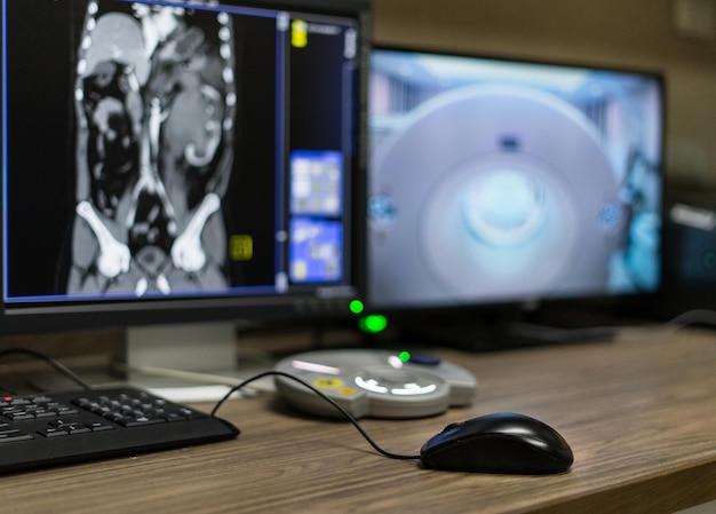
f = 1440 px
- Tell me which of the computer monitor near (510, 182) and the monitor stand near (185, 361) sits nearer to the lens.
= monitor stand
- Which is closer to the camera if you compare the spot at pixel (159, 160) and the spot at pixel (437, 290)?
= spot at pixel (159, 160)
- Camera-to-black monitor base near (500, 334) range? (in m)
= 1.87
- Depth to the spot at pixel (329, 41), please. (in m)
= 1.62
- Find the depth of the spot at pixel (482, 137). (in m)
= 1.87
- How far is the black monitor base near (500, 334) from the computer monitor near (510, 182)? (in m)
= 0.20
